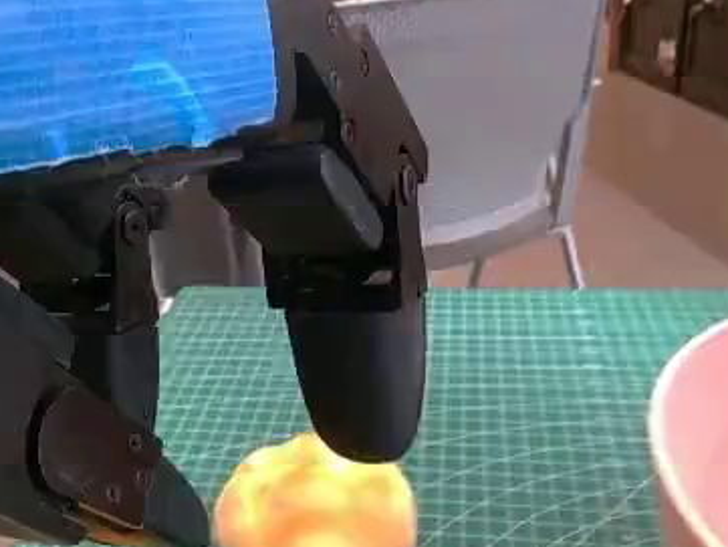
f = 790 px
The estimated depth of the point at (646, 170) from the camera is 2436mm.
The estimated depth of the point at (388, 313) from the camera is 151mm.
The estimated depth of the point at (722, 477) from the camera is 295mm.
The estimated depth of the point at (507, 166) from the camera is 1119mm.
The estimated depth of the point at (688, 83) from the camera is 2776mm.
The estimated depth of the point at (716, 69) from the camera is 2644mm.
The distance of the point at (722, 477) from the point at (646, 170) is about 2283mm.
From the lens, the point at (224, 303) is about 514mm away.
